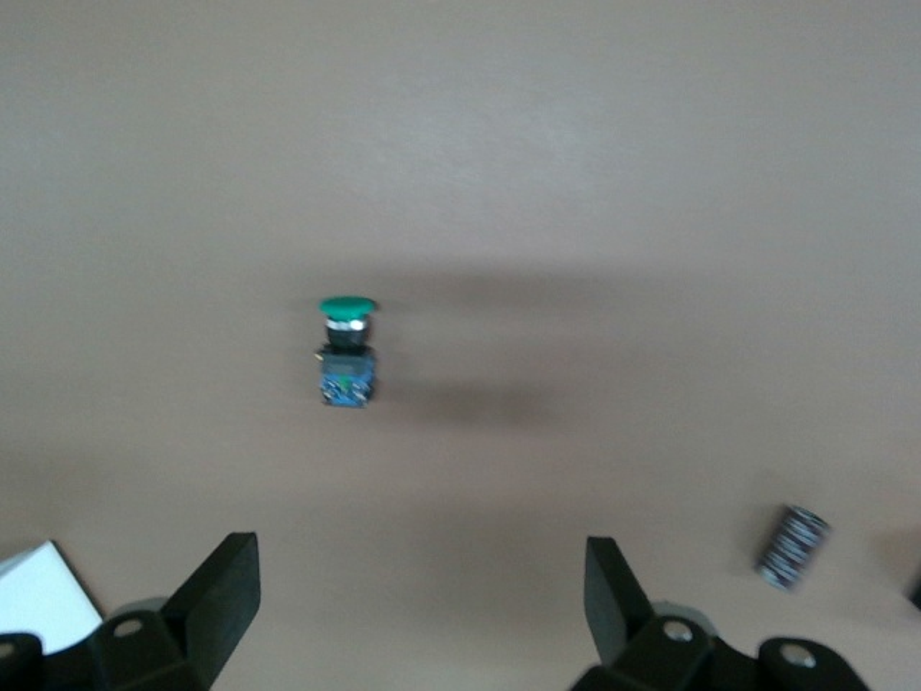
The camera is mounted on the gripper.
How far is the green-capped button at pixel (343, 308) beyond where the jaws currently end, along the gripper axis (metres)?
Around 0.249m forward.
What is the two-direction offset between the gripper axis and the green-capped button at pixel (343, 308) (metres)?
Move the gripper 0.074m left and 0.060m up.
